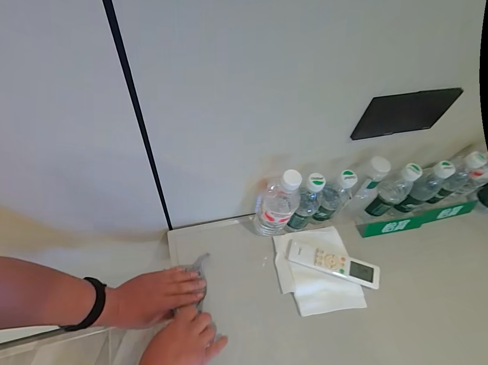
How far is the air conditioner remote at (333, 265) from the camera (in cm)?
59.2
